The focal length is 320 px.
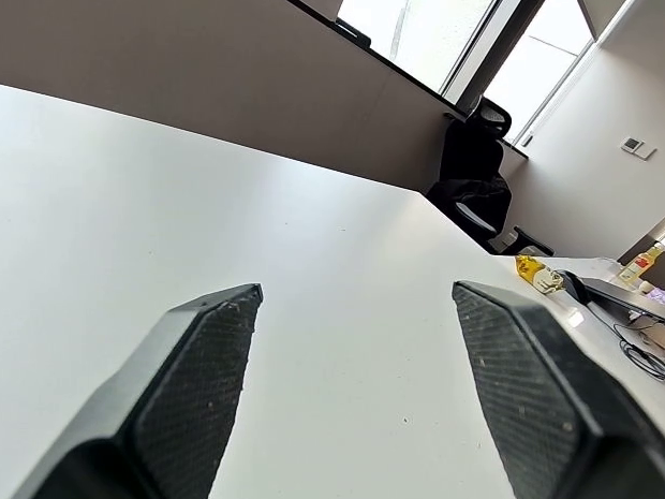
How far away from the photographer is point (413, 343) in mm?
294

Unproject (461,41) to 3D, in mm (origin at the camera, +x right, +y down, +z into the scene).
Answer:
(618, -990, 1598)

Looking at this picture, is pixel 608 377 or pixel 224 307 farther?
pixel 224 307

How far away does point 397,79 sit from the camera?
1.27 metres

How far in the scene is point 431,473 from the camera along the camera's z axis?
19.3 cm

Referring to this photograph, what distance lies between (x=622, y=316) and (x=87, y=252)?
3.582 feet

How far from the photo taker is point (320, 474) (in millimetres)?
165

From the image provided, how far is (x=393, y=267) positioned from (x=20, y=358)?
33.4 centimetres

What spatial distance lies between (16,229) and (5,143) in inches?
4.28

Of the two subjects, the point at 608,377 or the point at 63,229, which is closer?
the point at 608,377

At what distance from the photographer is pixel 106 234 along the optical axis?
0.24 meters

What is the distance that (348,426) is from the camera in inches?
7.67

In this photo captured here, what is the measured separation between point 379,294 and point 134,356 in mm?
289

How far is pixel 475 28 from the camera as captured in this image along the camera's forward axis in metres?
1.60

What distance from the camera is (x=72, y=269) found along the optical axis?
0.20 meters

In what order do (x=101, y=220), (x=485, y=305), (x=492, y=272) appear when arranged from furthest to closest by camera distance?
(x=492, y=272), (x=101, y=220), (x=485, y=305)

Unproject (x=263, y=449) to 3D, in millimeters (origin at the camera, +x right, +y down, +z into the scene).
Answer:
(-36, 102, 163)

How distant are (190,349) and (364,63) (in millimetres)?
1290

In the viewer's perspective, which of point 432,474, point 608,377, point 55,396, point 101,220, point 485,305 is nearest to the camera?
point 608,377

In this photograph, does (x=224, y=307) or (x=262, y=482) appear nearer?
(x=224, y=307)

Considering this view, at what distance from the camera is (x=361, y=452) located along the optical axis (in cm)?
18.5

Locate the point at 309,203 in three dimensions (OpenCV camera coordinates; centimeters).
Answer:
(-3.0, -6.1, 43.9)

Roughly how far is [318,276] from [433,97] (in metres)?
1.36
